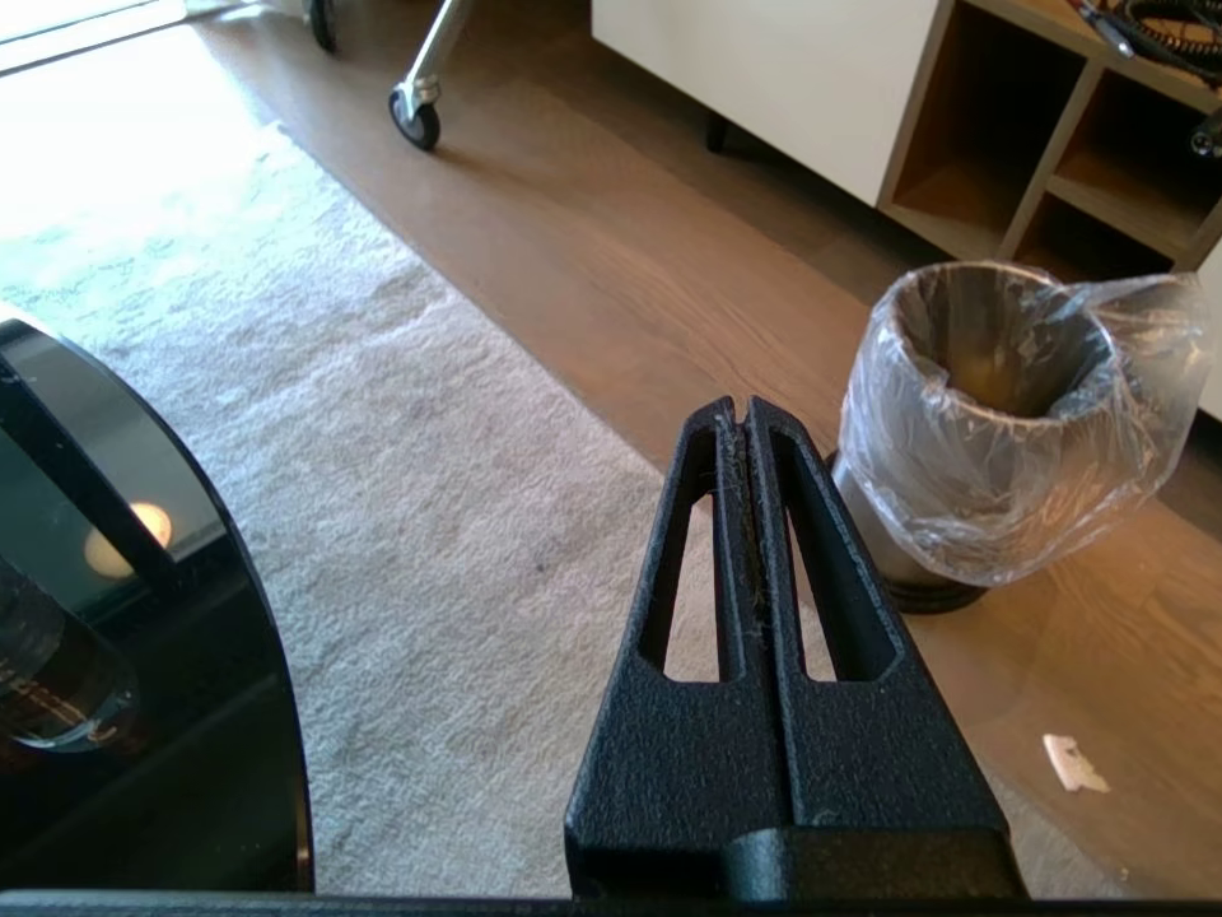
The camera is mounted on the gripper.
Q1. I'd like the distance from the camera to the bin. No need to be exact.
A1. About 64 cm from the camera.

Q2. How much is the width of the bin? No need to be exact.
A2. I'd say 28 cm.

